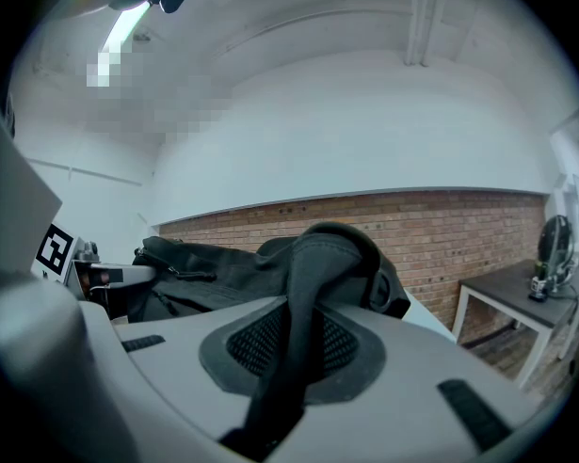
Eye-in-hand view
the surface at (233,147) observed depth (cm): 116
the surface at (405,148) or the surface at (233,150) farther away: surface at (233,150)
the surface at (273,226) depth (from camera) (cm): 114
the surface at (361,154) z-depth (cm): 79
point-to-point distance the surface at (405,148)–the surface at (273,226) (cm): 112
